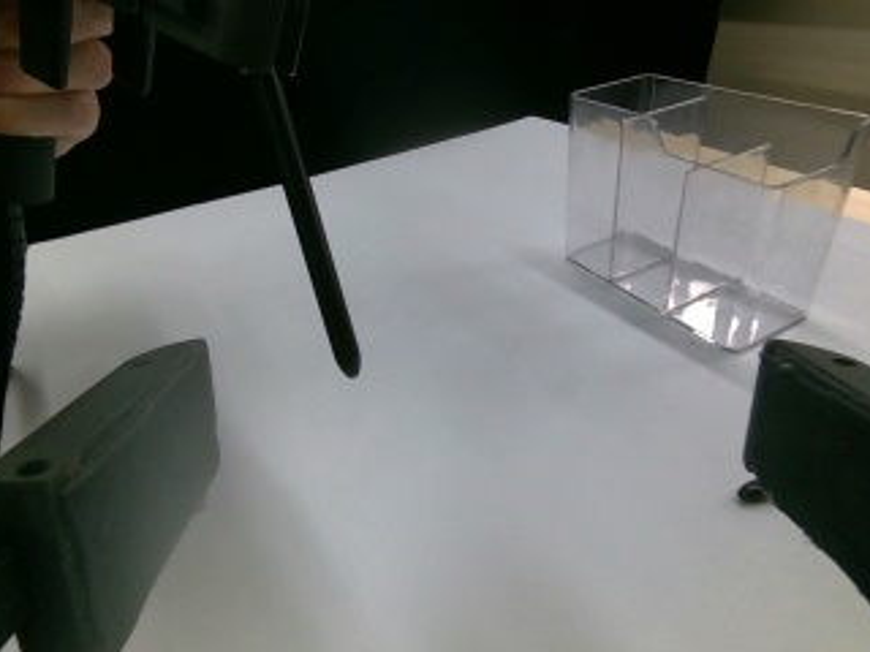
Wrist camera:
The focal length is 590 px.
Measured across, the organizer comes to 131 millimetres.
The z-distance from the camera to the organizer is 253 millimetres.
